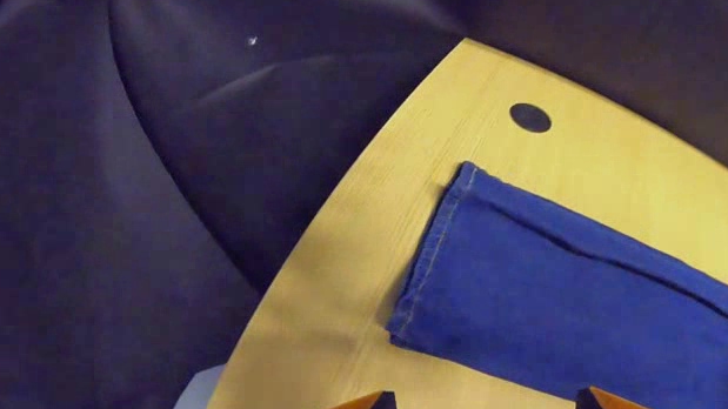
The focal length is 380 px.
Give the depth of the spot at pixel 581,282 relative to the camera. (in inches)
Measured from the camera, the spot at pixel 581,282 is 10.1 in away.
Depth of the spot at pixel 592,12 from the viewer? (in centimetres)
Along the camera's viewing axis, the spot at pixel 592,12 is 29.8 cm out.
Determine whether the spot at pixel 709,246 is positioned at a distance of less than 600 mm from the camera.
Yes
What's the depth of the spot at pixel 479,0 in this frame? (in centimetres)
Looking through the camera, the spot at pixel 479,0 is about 36.4 cm away.
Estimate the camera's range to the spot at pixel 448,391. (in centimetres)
In this image, the depth of the spot at pixel 448,391 is roughly 21.8 cm.
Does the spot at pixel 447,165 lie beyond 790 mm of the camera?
No
